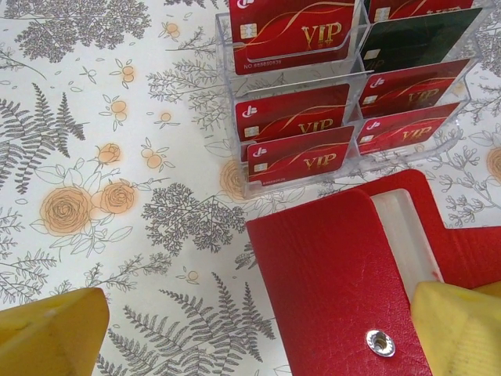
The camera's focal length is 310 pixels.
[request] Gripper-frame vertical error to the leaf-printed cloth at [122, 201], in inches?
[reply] Down: 1.9 in.
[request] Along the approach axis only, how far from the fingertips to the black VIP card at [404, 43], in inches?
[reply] 7.1 in.
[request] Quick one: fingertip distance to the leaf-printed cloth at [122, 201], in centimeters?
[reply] 19.7 cm.
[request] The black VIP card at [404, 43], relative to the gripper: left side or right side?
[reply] Right.
